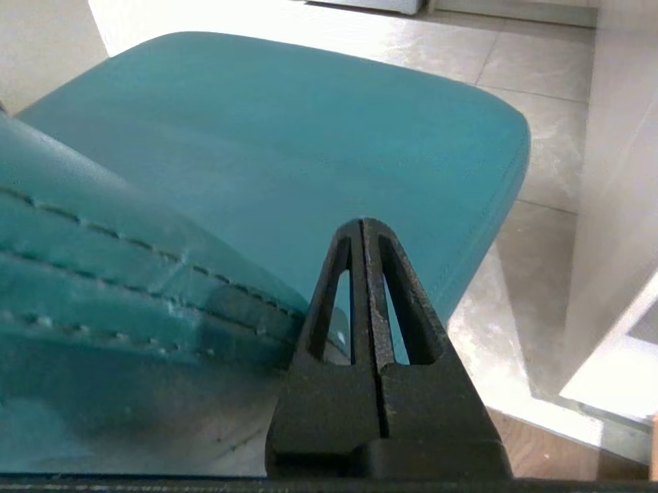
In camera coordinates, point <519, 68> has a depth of 157.7 centimetres.
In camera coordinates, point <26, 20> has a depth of 110.2 centimetres.
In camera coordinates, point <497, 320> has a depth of 88.6 centimetres.
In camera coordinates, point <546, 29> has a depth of 178.9 centimetres.
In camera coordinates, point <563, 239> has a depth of 102.4 centimetres.
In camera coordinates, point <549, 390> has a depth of 78.4 centimetres.
